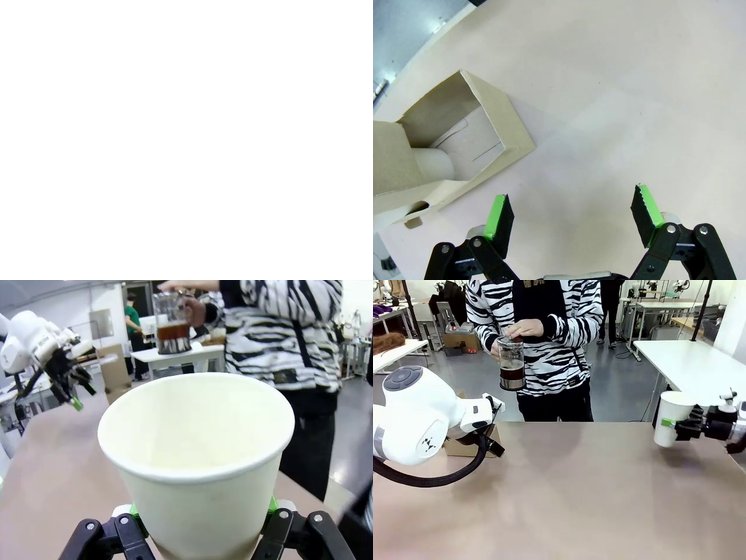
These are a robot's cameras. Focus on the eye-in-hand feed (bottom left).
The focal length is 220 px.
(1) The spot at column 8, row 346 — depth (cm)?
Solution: Looks like 45.0 cm.
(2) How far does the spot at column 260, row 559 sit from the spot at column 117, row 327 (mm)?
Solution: It's about 6782 mm.
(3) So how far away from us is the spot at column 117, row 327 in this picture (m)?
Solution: Close to 5.946 m.
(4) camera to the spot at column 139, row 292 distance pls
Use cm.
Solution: The spot at column 139, row 292 sits about 575.4 cm away.
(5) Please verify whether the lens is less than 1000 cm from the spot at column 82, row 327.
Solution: yes
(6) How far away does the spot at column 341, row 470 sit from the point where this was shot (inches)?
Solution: It's about 61.9 in away.
